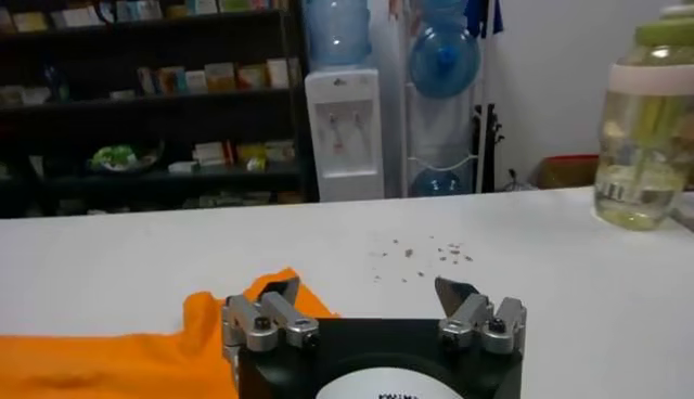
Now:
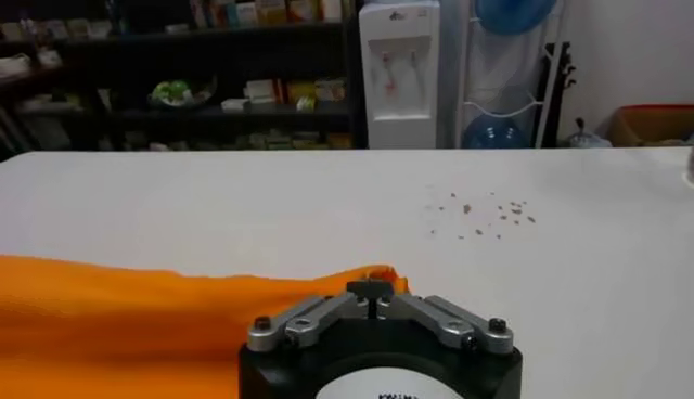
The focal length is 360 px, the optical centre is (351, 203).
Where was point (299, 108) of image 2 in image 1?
[250, 169]
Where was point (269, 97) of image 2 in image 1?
[218, 158]
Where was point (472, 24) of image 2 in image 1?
[408, 88]
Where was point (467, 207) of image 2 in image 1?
[409, 251]
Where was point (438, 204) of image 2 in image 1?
[382, 250]
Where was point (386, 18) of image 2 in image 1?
[330, 84]
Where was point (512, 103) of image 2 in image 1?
[451, 158]
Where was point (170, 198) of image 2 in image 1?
[103, 262]
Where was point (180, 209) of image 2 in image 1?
[113, 273]
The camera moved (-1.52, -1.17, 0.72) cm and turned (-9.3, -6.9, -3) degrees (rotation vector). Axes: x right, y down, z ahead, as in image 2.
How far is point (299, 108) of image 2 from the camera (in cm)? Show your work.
Match in image 1: (250, 169)
Lens distortion: small
With the camera's turn undone = (250, 169) rotated by (9.3, 6.9, 3) degrees = (297, 106)
Parallax in x = 297 − 299 = -2 px, too small to triangulate
Depth ≈ 167.2 cm
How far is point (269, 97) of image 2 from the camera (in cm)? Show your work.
Match in image 1: (218, 158)
Lens distortion: small
With the camera's turn undone = (218, 158) rotated by (9.3, 6.9, 3) degrees = (266, 94)
Parallax in x = 266 − 269 = -3 px, too small to triangulate
Depth ≈ 183.4 cm
